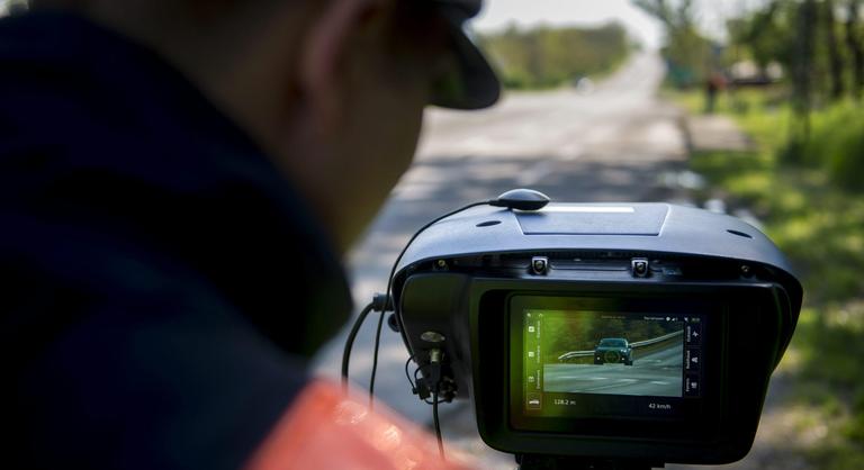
I'm wondering how far the device display screen near 603,356 is from the black device housing near 603,268.

7 cm

Camera distance of point 657,267?

123 cm

depth check: the screen bezel near 613,404 beyond point 145,79? (yes/no)

yes

Please report the distance between the lens and the device display screen near 603,356.

126 cm

How much distance lies between the screen bezel near 613,404 and point 657,267, point to point?

12 cm

which is deeper point 132,0 or point 665,364

point 665,364

Range to the black device housing near 603,268?

122 cm

How far apart, point to point, are point 132,0 and point 145,79?

4 cm

